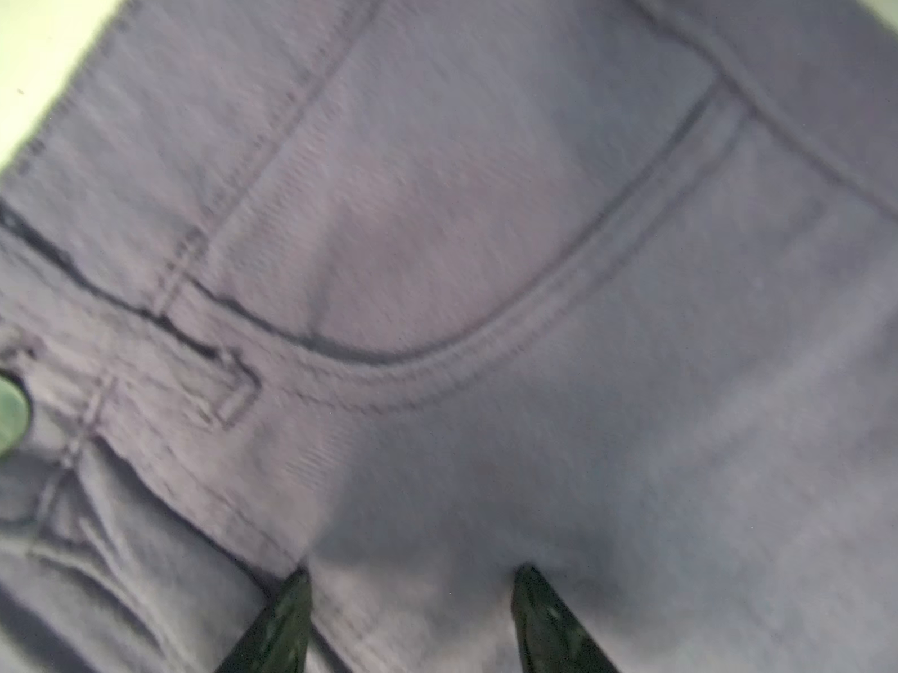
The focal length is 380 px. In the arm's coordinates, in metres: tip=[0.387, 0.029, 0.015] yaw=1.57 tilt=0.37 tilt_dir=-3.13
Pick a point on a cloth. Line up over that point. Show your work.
Cloth: pixel (440, 292)
Going straight down, the gripper lands at: (414, 559)
Gap right in the picture ≈ 0.006 m
Gap up in the picture ≈ 0.064 m
Picture right, in the arm's axes = (cos(yaw), sin(yaw)) = (cos(1.57), sin(1.57)) = (0.001, 1.000)
Picture up, in the arm's axes = (-sin(yaw), cos(yaw)) = (-1.000, 0.001)
Move = gap right · picture right + gap up · picture up = 0.006 · (0.001, 1.000) + 0.064 · (-1.000, 0.001) = (-0.064, 0.006) m
Target = tip + move = (0.387, 0.029) + (-0.064, 0.006) = (0.323, 0.035) m
Distance to move = √((-0.064)² + 0.006²) = 0.064 m
Already lined up (within 0.02 m)? 0.064 ≥ 0.02, so no
